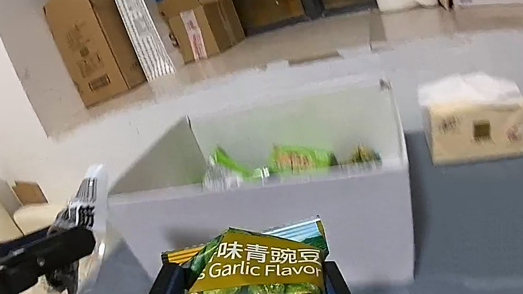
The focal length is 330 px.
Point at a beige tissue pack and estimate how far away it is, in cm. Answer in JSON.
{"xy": [475, 117], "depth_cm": 30.9}
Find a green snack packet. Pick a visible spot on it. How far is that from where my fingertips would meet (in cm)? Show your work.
Where the fingertips would meet: pixel (248, 276), depth ≈ 12.9 cm
Green snack packet: pixel (286, 159), depth ≈ 40.4 cm
Ahead = object depth - fingertip depth = 40.4 - 12.9 = 27.5 cm
Right of the fingertips ≈ 4.8 cm
Down from the fingertips ≈ -6.8 cm
Straight-line distance = sqrt(ahead^2 + right^2 + down^2) = sqrt(27.5^2 + 4.8^2 + (-6.8)^2) = 28.7 cm
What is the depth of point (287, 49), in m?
0.609
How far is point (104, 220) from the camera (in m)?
0.191
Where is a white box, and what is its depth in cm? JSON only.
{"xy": [160, 207], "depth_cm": 27.9}
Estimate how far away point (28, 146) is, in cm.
94.7
